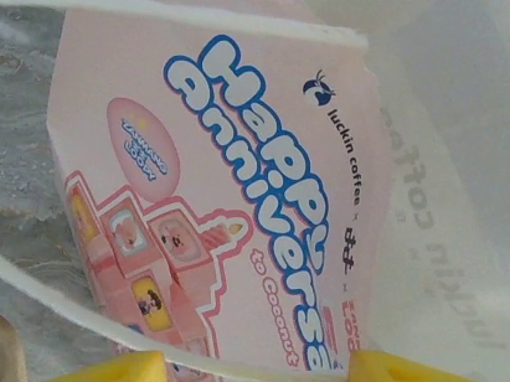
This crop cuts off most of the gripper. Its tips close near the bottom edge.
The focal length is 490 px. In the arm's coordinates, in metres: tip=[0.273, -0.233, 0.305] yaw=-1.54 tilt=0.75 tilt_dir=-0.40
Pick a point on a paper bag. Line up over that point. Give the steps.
Paper bag: at (222, 158)
Spot straight below the gripper: (114, 324)
Error right in the image ~ 0.009 m
Error up in the image ~ 0.060 m
Image right, in the arm's axes = (cos(yaw), sin(yaw)) = (cos(-1.54), sin(-1.54)) = (0.031, -1.000)
Image up, in the arm's axes = (-sin(yaw), cos(yaw)) = (1.000, 0.031)
Move = error right * image right + error up * image up = 0.009 * (0.031, -1.000) + 0.060 * (1.000, 0.031) = (0.060, -0.007) m
New position = tip + move = (0.273, -0.233) + (0.060, -0.007) = (0.333, -0.240) m
Length of the move = sqrt(0.060**2 + (-0.007)**2) = 0.060 m
Lined up before moving (within 0.02 m)? 0.060 >= 0.02, so no
